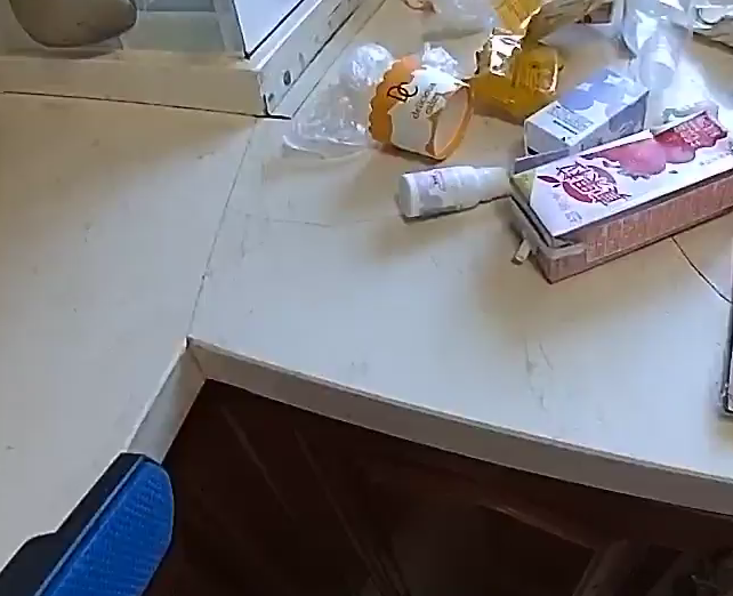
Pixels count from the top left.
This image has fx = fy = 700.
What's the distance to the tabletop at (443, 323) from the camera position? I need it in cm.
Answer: That's 34.8 centimeters.
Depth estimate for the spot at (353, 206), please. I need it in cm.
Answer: Roughly 40.6 centimeters.
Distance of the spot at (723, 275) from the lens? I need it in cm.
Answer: Its depth is about 33.9 centimeters.
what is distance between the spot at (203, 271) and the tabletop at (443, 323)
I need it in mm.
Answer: Around 140 millimeters, point to point.
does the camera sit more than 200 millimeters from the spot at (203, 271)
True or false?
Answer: True
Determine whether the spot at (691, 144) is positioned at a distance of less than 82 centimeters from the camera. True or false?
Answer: True
